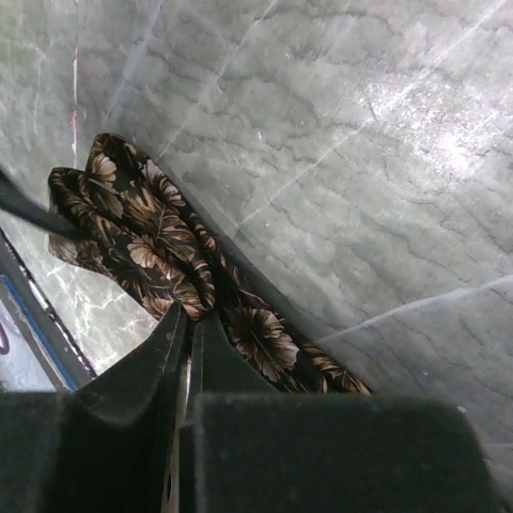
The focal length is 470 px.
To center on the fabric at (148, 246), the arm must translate left.
